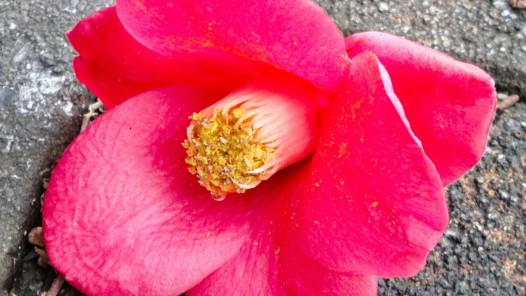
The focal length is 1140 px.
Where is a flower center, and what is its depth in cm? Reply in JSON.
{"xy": [250, 136], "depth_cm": 18.7}
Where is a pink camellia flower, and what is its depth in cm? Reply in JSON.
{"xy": [253, 149], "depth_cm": 18.6}
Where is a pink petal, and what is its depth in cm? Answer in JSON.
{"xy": [222, 7], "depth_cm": 18.2}
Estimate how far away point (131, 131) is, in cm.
20.1
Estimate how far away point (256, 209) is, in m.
0.201
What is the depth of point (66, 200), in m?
0.199
